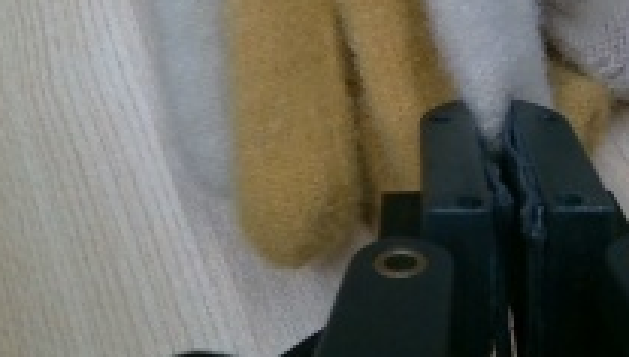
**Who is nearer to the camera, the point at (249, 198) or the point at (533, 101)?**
the point at (533, 101)

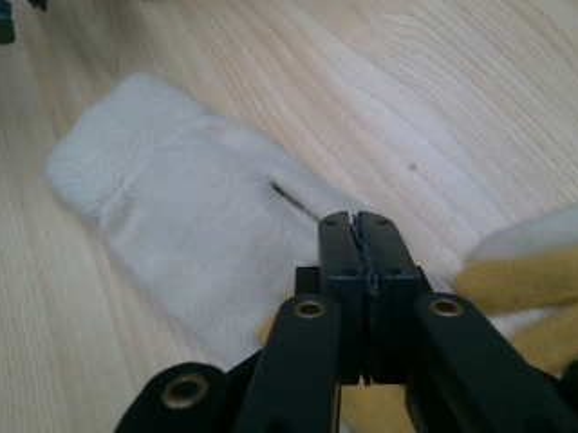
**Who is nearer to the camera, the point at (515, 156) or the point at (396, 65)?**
the point at (515, 156)

